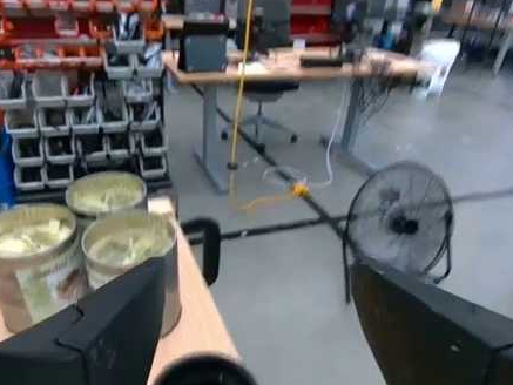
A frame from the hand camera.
the can seen at (36, 281) along-axis distance ahead of gripper (cm)	16
Up/down to aim the fingers at the can seen at (36, 281) (camera frame)	down
side offset from the fingertips to the can seen at (36, 281) (cm; use signs: + is right)	-16
